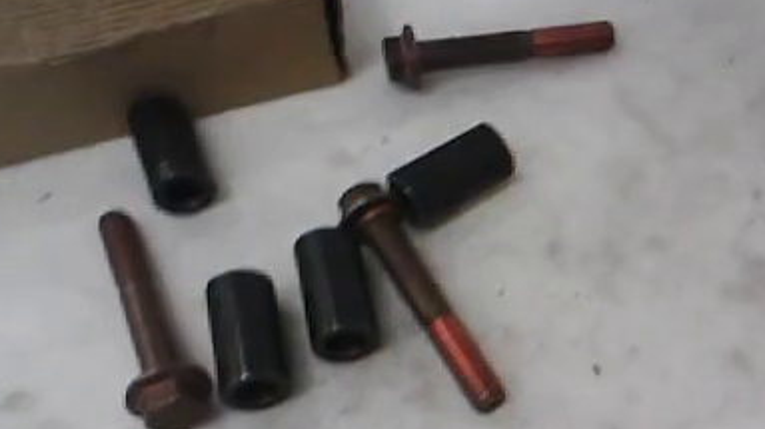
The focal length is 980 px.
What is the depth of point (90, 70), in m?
0.28
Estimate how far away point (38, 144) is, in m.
0.29
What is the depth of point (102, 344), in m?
0.26
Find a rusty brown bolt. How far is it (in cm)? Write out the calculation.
Position in the image: (412, 58)
Endpoints: (386, 58), (600, 53)
Apparent span = √((600 − 386)² + (58 − 53)²) = 214 px
Actual span ≈ 6.9 cm
Distance = focal length × actual span / apparent span = 980 × 6.9 / 214 = 31.6 cm
